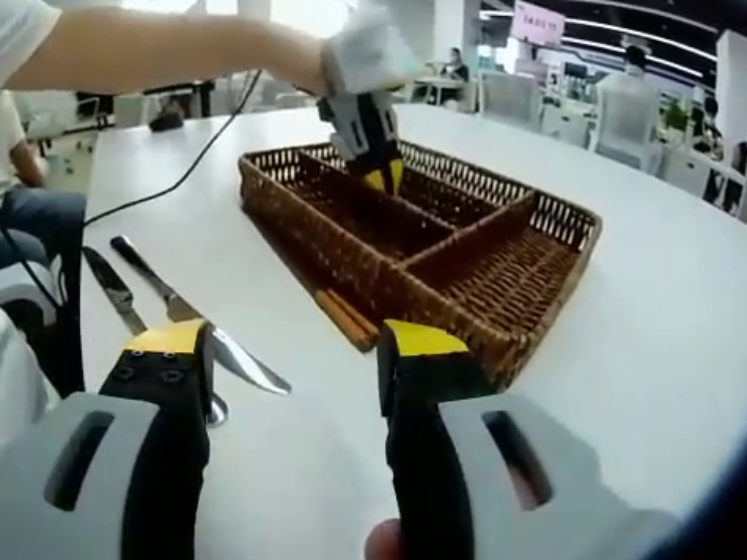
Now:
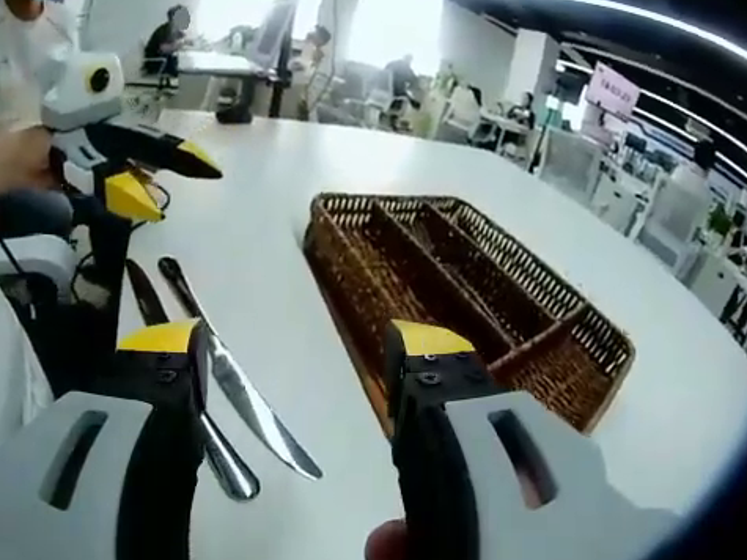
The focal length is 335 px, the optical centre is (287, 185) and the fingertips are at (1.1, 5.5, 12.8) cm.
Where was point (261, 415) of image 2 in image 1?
[239, 357]
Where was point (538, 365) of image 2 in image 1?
[501, 255]
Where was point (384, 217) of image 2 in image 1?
[314, 164]
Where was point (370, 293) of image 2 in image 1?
[312, 226]
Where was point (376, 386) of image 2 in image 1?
[330, 299]
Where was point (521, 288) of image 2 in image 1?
[459, 189]
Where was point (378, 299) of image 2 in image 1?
[321, 230]
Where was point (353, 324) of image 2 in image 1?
[297, 253]
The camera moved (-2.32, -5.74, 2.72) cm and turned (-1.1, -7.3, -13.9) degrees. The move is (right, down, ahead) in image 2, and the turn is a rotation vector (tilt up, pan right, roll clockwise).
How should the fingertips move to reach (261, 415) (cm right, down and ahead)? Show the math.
In image 1: (239, 357)
Lens distortion: too large to triangulate
Depth ≈ 17.3 cm
Right of the camera ≈ -1.6 cm
Down from the camera ≈ 14.4 cm
Offset = (right, down, depth) - fingertips = (-1.6, 14.4, 17.3) - (1.1, 5.5, 12.8) = (-2.7, 8.9, 4.5) cm
Is that point where the fingertips would close? no
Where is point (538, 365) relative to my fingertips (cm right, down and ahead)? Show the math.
In image 1: (501, 255)
Lens distortion: too large to triangulate
Depth ≈ 21.1 cm
Right of the camera ≈ 23.4 cm
Down from the camera ≈ 16.9 cm
Offset = (right, down, depth) - fingertips = (23.4, 16.9, 21.1) - (1.1, 5.5, 12.8) = (22.3, 11.4, 8.3) cm
Is that point where the fingertips would close? no
